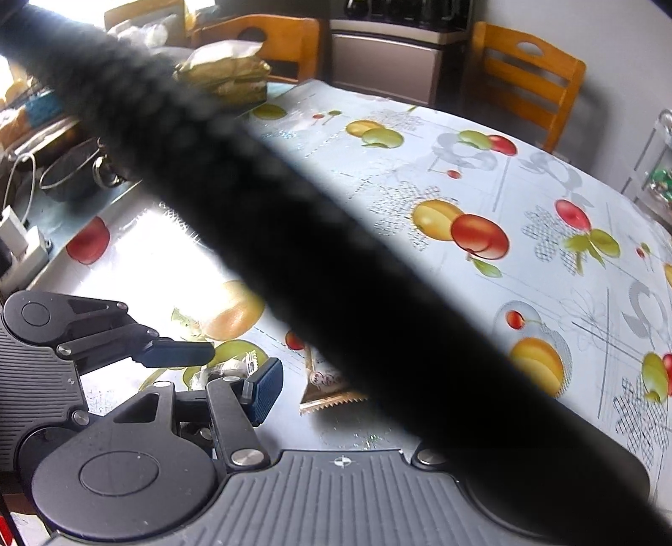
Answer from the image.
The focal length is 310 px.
Distance of the spot at pixel x=577, y=294 from the lens?
Options: 19 inches | 9 inches
9 inches
Distance of the spot at pixel x=104, y=412 from the lens?
Options: 11 inches | 7 inches
7 inches
Distance of the spot at pixel x=544, y=140 from the lens?
Options: 37 inches | 17 inches
37 inches
Distance of the spot at pixel x=373, y=113 from the lens?
Options: 18 inches | 12 inches | 26 inches | 38 inches
18 inches
Distance of the spot at pixel x=163, y=333 from the lens?
Options: 9 inches | 5 inches | 2 inches
9 inches
